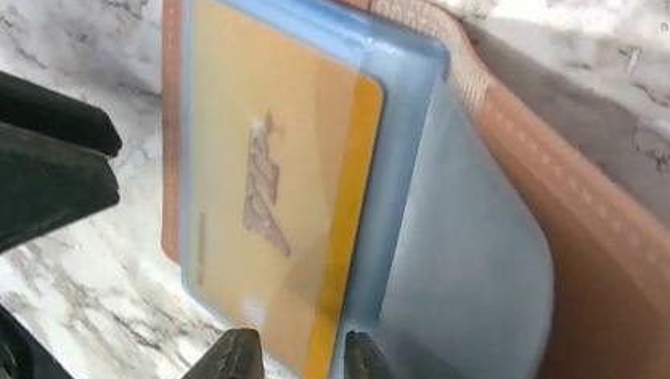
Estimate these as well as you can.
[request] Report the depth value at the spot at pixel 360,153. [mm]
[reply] Close to 135mm.
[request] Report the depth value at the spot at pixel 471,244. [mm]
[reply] Close to 124mm.
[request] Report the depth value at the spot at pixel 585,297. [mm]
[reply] Close to 114mm.
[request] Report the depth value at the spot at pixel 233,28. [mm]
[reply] Close to 149mm.
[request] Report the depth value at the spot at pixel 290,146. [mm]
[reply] Close to 148mm.
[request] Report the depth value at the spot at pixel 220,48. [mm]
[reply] Close to 154mm.
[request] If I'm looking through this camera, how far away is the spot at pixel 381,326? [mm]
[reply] Around 145mm.
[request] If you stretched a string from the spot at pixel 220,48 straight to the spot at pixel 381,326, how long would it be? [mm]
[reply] Just about 69mm.
